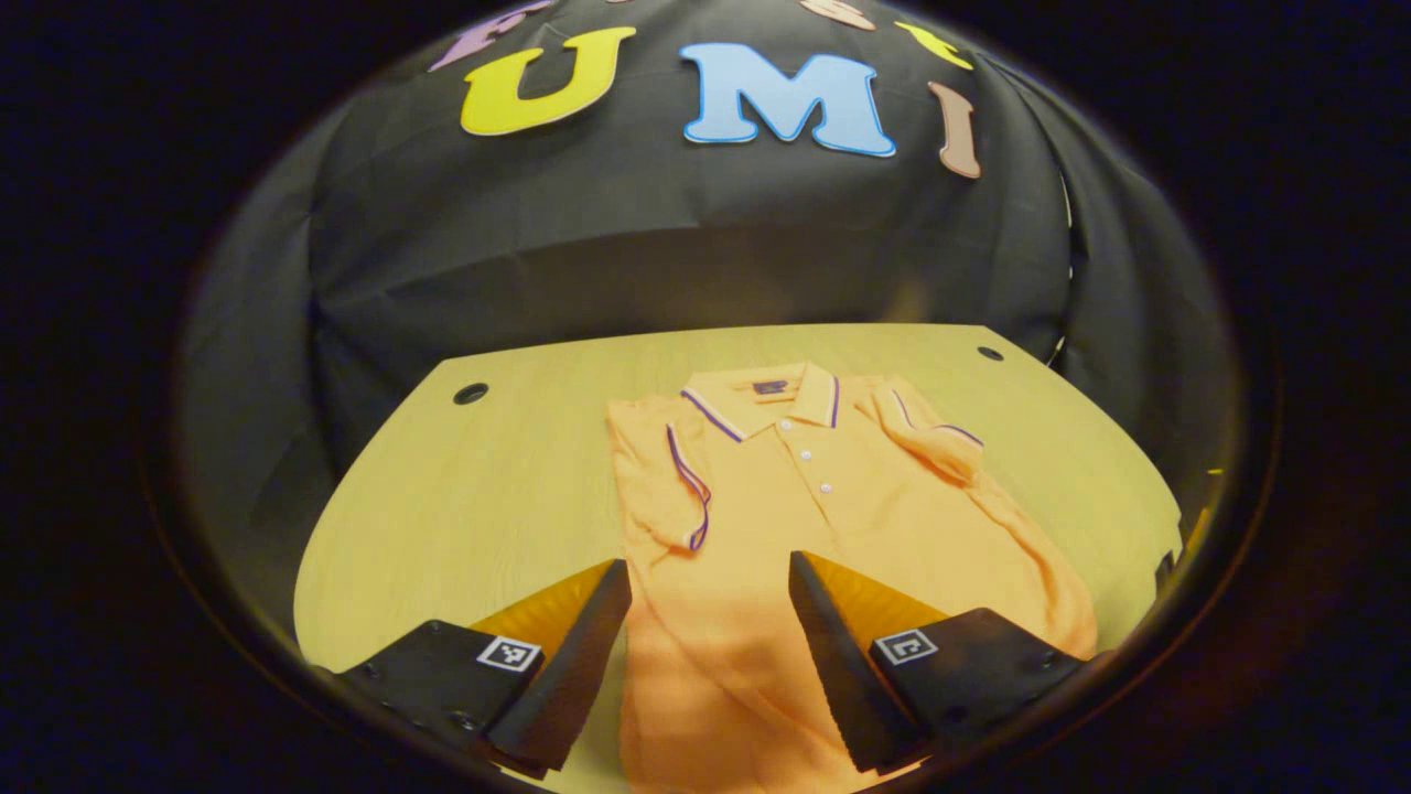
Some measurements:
A gripper closing on the sleeve near (658, 461) needs an opening of about 7.7 centimeters.
As the crow flies, the light orange shirt near (786, 459) to the sleeve near (658, 461) is 11.3 centimeters.
The camera sees the light orange shirt near (786, 459) at a depth of 30.6 centimeters.
